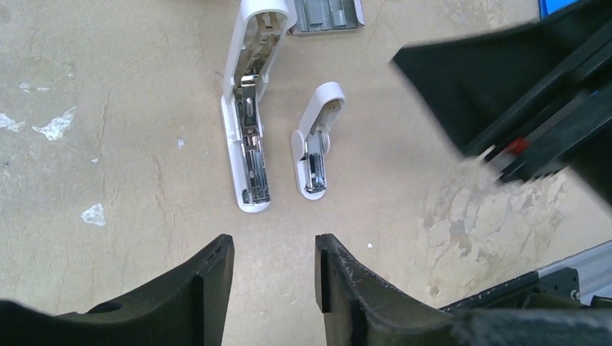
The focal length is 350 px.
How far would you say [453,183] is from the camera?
16.14 inches

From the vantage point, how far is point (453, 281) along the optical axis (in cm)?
41.3

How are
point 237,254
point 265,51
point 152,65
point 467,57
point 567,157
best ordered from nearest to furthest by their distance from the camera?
1. point 567,157
2. point 467,57
3. point 265,51
4. point 152,65
5. point 237,254

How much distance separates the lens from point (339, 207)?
0.35m

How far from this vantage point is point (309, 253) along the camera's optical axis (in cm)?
33.6

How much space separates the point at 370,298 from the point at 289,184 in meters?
0.25

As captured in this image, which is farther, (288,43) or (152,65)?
(288,43)

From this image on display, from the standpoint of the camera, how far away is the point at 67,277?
25.4 cm

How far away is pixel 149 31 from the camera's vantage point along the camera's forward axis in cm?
27.5

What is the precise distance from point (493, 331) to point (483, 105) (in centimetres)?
16.5

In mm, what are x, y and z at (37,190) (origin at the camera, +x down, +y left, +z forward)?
(13, 194, 246)

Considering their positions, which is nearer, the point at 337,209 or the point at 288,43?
the point at 288,43

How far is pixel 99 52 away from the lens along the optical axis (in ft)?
0.86

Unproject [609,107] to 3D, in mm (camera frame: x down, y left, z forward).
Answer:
(-24, -113, 132)

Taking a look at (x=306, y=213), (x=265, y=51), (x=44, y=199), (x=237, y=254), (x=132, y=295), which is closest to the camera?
(x=132, y=295)

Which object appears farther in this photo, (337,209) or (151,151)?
(337,209)

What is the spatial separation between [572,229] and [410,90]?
34.1 cm

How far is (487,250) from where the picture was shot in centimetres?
43.6

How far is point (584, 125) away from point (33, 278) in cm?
33.8

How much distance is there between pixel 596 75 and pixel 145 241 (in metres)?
0.29

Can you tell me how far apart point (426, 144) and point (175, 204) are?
0.885ft

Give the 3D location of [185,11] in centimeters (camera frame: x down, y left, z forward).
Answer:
(-13.2, 9.9, 28.5)

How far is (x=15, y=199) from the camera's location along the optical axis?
0.789ft
